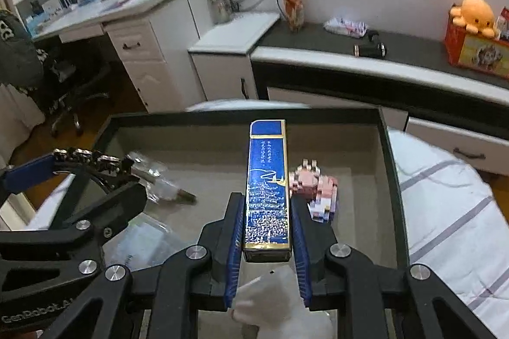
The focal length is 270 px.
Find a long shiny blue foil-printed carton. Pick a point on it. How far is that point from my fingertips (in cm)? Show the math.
Where the fingertips would meet: at (267, 208), depth ≈ 12.9 cm
Long shiny blue foil-printed carton: at (266, 228), depth ≈ 10.0 cm
Ahead = object depth − fingertip depth = 10.0 − 12.9 = -2.9 cm
Right of the fingertips ≈ -0.1 cm
Down from the fingertips ≈ 0.0 cm
Straight-line distance = √(ahead² + right² + down²) = √((-2.9)² + (-0.1)² + 0.0²) = 2.9 cm
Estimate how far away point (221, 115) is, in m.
0.24
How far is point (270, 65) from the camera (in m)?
1.00
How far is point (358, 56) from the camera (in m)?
0.90
